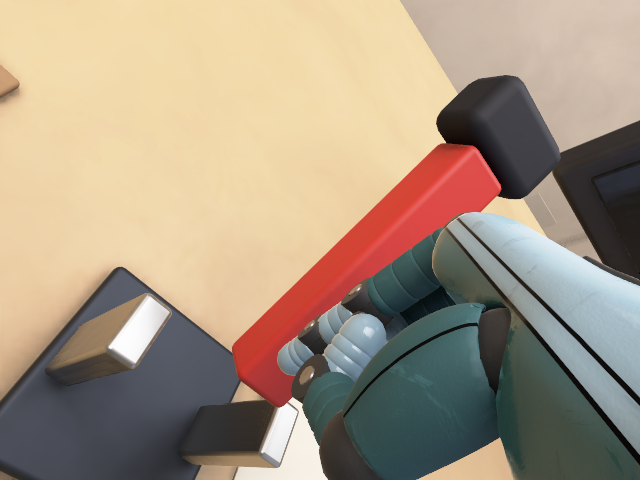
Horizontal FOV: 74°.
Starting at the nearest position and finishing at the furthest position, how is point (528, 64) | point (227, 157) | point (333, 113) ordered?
point (227, 157), point (333, 113), point (528, 64)

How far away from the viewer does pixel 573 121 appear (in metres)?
2.464

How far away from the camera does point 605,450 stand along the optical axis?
0.051 metres

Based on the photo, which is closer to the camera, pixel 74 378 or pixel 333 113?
pixel 74 378

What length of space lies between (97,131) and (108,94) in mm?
38

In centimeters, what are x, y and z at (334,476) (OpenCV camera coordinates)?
(0.3, 4.9, 8.7)

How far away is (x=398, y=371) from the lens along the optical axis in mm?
80

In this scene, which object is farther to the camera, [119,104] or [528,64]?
[528,64]

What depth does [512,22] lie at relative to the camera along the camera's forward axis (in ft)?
7.275

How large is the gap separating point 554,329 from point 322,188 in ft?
1.506

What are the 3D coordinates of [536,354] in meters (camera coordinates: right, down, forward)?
(0.033, 0.017, 0.064)

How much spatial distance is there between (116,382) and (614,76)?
2.772 meters

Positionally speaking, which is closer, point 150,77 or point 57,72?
point 57,72

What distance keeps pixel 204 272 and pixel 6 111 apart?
0.176 meters

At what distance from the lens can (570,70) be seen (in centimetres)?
228.9

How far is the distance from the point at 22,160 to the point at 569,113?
2791 mm

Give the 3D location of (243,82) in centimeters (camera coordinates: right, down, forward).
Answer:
(-8.5, -17.5, 47.0)

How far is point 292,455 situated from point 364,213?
314 mm

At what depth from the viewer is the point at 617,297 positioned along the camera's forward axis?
0.211 ft

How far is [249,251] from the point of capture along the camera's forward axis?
0.400 metres

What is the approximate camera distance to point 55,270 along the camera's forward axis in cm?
27.5

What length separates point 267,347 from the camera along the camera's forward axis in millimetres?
187

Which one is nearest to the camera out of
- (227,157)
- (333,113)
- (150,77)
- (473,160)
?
(473,160)
